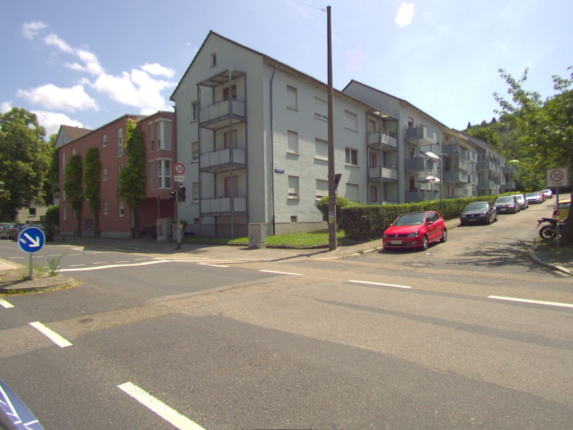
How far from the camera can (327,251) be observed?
1532cm

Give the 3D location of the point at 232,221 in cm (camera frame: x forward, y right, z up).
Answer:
(2222, -333, -37)

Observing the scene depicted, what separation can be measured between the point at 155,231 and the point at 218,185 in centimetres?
511

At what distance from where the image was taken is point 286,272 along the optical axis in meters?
10.6

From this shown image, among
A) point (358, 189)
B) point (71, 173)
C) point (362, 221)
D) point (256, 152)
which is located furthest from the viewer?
point (71, 173)

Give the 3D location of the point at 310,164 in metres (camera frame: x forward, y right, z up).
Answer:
(23.80, 1.61, 3.29)

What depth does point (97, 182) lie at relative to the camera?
30624 millimetres

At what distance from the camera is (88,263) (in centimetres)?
1330

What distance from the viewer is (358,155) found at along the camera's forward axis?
94.3 ft

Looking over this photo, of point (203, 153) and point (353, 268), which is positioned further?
point (203, 153)

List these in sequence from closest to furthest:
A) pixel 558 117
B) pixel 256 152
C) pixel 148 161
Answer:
pixel 558 117
pixel 256 152
pixel 148 161

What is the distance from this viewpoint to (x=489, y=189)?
50.7 m

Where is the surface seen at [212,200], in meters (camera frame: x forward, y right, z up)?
(23.41, -4.87, 0.91)

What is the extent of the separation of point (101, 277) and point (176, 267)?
2.72 meters

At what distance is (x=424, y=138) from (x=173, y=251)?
920 inches

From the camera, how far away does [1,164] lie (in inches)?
1804

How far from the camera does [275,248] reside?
16.6 metres

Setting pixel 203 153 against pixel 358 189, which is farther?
pixel 358 189

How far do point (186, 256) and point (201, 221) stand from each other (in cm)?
774

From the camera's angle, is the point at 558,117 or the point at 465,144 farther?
the point at 465,144

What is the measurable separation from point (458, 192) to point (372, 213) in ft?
98.7

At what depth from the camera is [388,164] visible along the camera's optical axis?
3197 cm

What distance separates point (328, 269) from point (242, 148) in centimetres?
1248
